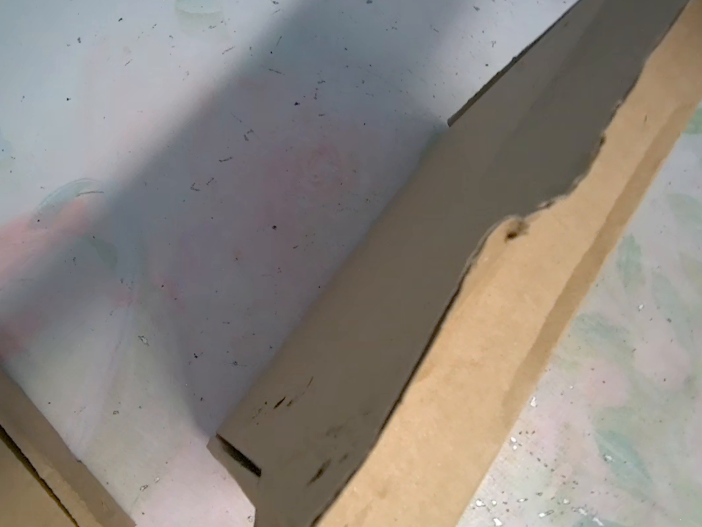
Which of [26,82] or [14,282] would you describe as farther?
[26,82]

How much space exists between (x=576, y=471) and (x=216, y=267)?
0.935ft

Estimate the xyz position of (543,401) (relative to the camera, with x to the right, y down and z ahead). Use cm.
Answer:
(13.4, 9.5, 33.3)

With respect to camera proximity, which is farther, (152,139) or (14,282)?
(152,139)

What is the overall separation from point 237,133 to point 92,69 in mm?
117

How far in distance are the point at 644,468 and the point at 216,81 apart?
40.8cm

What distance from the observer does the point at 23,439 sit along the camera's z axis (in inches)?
7.76

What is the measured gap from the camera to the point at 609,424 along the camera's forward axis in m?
0.340

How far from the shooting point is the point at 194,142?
327mm

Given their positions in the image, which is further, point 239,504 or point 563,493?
point 563,493

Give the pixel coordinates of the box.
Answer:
[484, 309]

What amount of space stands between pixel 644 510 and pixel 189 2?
1.593 ft

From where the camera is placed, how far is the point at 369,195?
1.142 feet

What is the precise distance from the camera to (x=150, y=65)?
33.7 centimetres

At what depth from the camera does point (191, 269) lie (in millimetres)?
298

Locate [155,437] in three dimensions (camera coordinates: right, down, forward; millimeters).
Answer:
(-127, 105, 259)

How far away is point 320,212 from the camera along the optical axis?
33.4 cm

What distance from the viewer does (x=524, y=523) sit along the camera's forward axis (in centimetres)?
30.3
